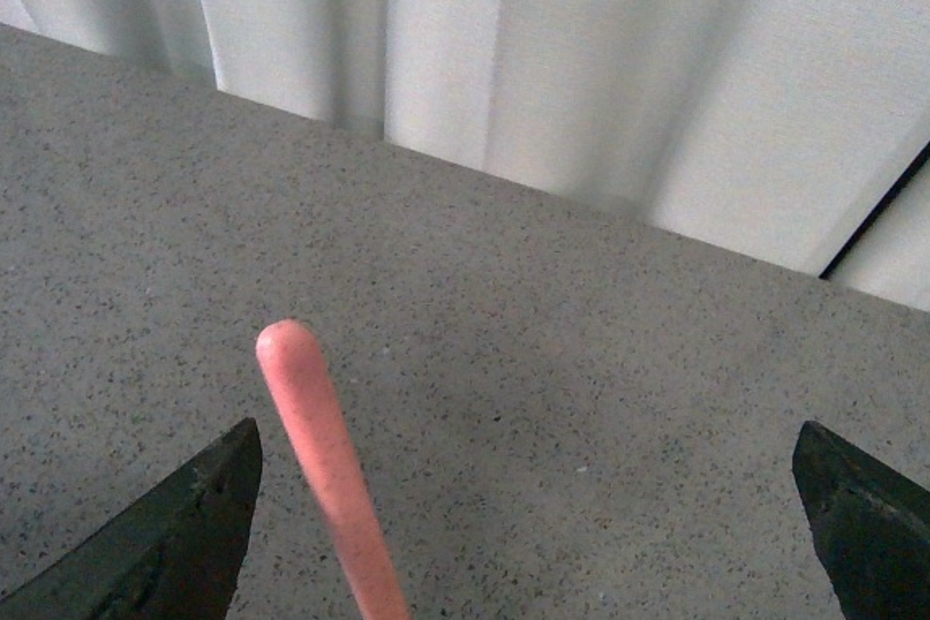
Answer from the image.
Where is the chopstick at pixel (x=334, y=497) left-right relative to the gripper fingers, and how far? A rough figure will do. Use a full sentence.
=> For the fingers to line up with the chopstick at pixel (x=334, y=497), the hand should shift 26 mm left.
